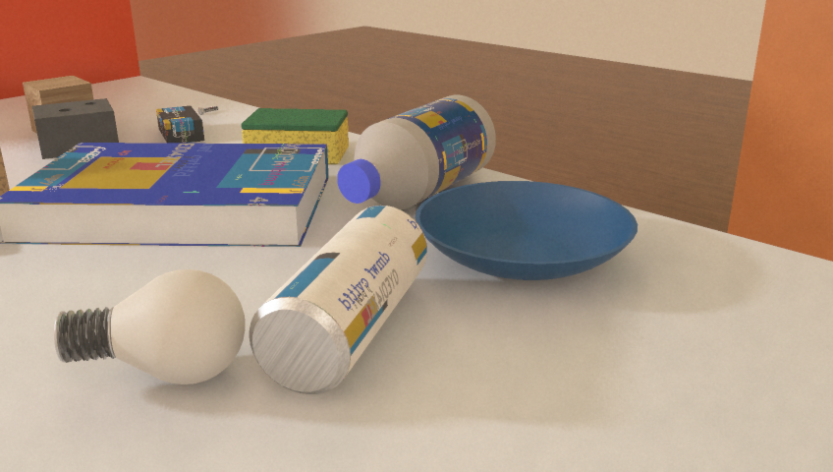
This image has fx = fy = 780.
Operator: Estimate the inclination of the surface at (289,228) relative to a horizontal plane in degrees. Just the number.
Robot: 90
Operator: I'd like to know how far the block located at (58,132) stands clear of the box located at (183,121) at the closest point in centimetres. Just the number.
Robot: 4.5
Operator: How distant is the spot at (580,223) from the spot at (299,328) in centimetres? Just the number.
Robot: 26.2
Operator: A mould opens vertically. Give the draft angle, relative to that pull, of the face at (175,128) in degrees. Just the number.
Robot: 1
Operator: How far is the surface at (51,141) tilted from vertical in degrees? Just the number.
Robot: 0
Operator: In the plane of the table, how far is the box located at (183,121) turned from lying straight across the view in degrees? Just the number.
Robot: 65
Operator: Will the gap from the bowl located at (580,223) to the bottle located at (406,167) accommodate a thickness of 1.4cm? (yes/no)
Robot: Yes.
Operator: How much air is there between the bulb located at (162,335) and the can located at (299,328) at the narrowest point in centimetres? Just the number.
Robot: 0.6
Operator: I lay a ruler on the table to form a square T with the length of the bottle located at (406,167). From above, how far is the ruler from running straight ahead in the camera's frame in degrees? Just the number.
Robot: 57
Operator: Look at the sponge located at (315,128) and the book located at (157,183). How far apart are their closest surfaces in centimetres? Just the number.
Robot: 3.6
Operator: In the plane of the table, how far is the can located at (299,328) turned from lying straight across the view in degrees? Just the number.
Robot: 72
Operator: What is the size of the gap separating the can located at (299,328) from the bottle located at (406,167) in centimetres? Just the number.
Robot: 7.3
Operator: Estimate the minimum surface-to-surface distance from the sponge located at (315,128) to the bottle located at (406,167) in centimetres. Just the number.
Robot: 7.0
